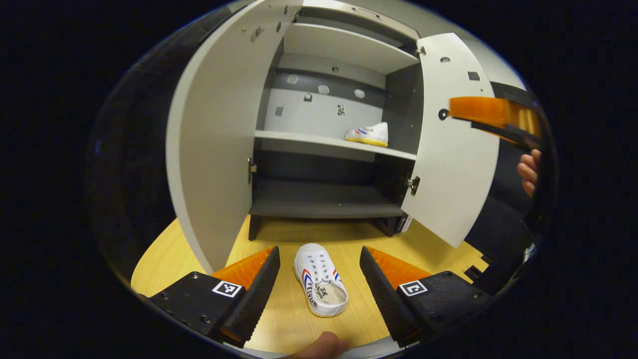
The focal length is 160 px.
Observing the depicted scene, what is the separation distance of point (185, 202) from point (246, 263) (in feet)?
0.25

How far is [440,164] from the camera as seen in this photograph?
31.6cm

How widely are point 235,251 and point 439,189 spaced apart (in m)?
0.55

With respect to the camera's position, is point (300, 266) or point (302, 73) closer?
point (300, 266)

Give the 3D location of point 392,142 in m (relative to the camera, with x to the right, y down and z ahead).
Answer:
(0.283, -0.172, 0.553)

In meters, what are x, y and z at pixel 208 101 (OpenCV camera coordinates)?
(-0.099, -0.081, 0.099)

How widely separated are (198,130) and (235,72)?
3.95 inches

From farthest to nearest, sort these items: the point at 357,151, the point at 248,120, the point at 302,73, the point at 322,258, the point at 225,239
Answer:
1. the point at 357,151
2. the point at 302,73
3. the point at 322,258
4. the point at 248,120
5. the point at 225,239

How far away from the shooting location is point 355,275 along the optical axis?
12.50 inches

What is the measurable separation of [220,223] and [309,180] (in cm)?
47.3

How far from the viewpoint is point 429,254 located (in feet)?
1.28

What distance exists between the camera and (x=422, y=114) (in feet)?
1.22

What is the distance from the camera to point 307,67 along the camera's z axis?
0.48m

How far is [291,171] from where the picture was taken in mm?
617

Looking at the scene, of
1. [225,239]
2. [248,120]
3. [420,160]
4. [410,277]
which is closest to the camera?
[410,277]

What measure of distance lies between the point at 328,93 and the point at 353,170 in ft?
1.25

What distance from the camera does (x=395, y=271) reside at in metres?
0.09

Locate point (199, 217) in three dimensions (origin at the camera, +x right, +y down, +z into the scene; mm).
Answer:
(-115, 39, 118)

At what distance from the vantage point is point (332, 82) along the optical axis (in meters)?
0.53

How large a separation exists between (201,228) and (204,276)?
0.07 metres

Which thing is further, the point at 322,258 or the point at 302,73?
the point at 302,73

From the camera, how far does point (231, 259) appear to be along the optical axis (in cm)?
30.3

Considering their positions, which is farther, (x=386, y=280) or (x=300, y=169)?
(x=300, y=169)
